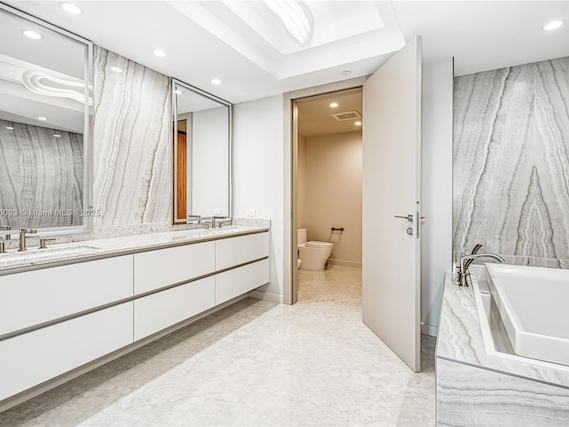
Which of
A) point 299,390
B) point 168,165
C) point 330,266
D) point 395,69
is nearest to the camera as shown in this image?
point 299,390

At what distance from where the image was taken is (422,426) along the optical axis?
143 centimetres

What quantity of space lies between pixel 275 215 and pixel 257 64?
1.48 meters

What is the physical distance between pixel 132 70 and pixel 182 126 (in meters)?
0.62

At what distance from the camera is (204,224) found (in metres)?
3.16

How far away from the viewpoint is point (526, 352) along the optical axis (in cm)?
117

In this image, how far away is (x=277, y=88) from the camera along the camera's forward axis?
3013 millimetres

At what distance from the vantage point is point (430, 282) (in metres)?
2.48

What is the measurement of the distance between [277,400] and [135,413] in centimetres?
74

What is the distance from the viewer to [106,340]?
1717 millimetres

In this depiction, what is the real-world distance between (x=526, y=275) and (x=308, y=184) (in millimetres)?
3779

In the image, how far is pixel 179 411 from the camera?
5.15 ft

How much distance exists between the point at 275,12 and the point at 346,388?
2319 millimetres

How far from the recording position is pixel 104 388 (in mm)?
1767

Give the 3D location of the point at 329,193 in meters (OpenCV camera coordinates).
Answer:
(0.81, -0.36, 5.29)

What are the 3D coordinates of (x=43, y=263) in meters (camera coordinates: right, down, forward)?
(-1.15, 0.24, 1.45)

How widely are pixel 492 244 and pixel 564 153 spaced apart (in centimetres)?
87

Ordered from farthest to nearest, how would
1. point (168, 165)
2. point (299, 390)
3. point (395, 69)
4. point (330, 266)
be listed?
point (330, 266)
point (168, 165)
point (395, 69)
point (299, 390)

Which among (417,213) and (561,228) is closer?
(417,213)

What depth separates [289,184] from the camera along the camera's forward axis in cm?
314

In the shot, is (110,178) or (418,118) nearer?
(418,118)

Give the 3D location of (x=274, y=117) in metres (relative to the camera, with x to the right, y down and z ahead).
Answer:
(-0.10, -1.04, 3.22)

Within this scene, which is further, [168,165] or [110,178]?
[168,165]
